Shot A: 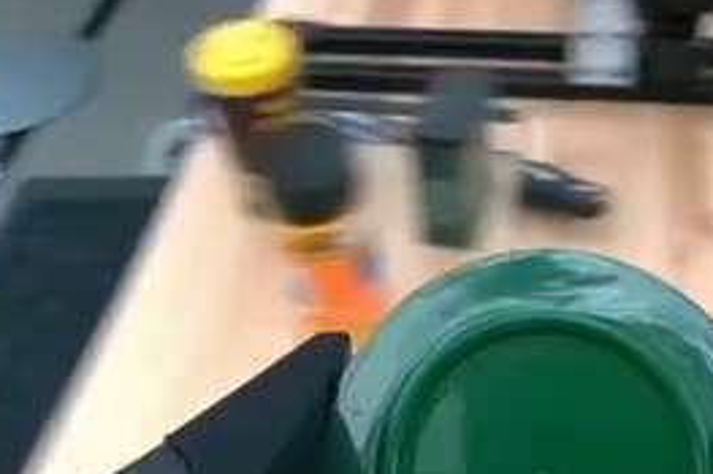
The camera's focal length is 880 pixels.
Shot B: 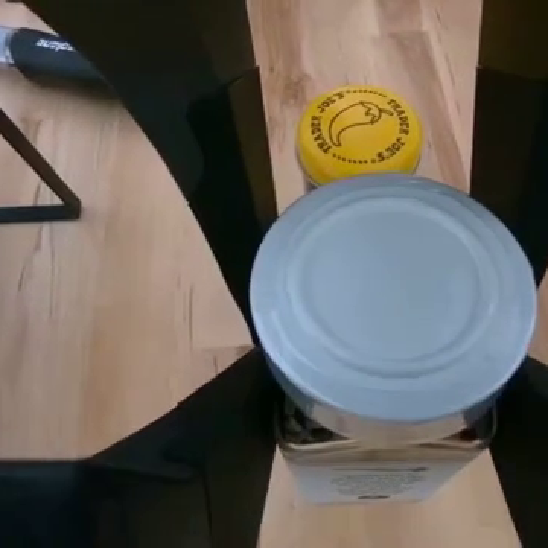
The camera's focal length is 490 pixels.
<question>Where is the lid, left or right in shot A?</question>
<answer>Left</answer>
